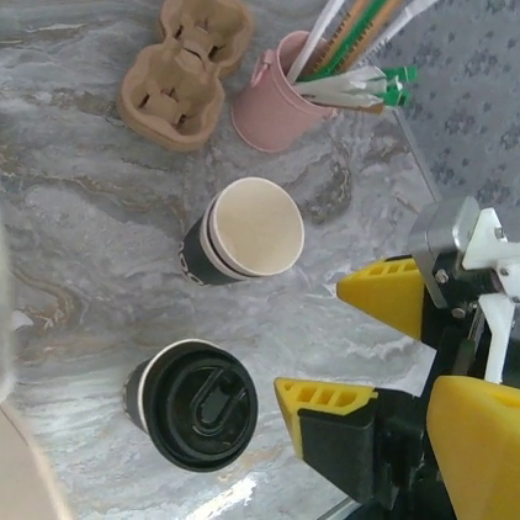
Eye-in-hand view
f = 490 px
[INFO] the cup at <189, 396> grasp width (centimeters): 8.3
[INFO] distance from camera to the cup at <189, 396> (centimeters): 34.9
